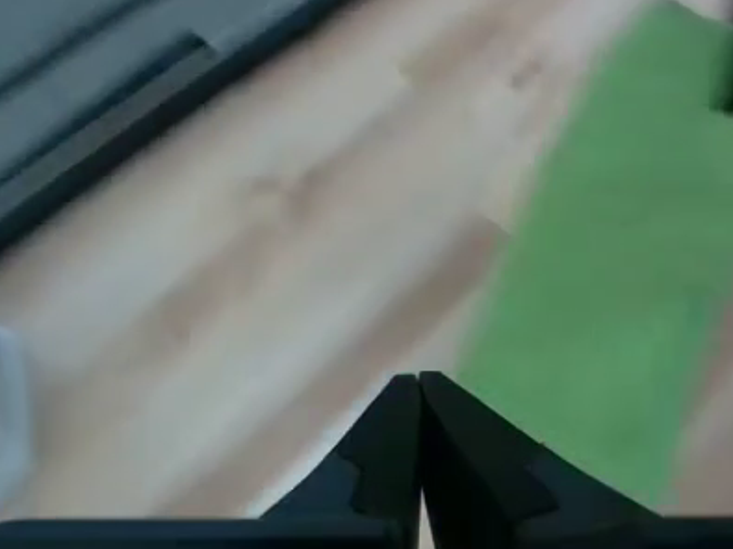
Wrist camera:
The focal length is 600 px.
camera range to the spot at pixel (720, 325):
13 inches
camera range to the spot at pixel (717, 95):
9 inches
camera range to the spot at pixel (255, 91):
17 inches
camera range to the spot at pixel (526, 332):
13 inches
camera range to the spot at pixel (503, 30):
17 inches
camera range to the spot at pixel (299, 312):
13 inches
